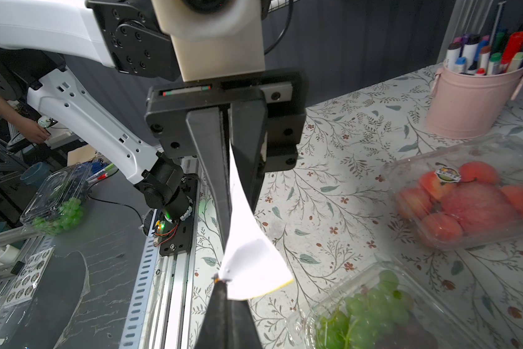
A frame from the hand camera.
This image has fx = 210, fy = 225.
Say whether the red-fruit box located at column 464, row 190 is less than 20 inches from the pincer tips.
yes
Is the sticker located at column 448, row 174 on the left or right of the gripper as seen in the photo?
To grasp the sticker located at column 448, row 174, the jaws have to slide right.
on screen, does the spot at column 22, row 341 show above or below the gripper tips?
In the photo, the spot at column 22, row 341 is below the gripper tips.
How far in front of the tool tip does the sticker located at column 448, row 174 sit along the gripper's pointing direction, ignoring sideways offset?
For the fingertips to be even with the sticker located at column 448, row 174, the arm must advance 7.5 inches.
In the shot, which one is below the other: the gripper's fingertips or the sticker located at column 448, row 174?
In the shot, the gripper's fingertips are below the sticker located at column 448, row 174.
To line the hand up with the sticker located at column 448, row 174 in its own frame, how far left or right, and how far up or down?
To center the sticker located at column 448, row 174 on the tool axis, the gripper moves 11.4 inches to the right and 1.5 inches down.
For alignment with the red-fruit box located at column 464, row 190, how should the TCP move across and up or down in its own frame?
Aligning the claw with the red-fruit box located at column 464, row 190 in the end effector's frame takes 11.9 inches to the right and 2.0 inches down.
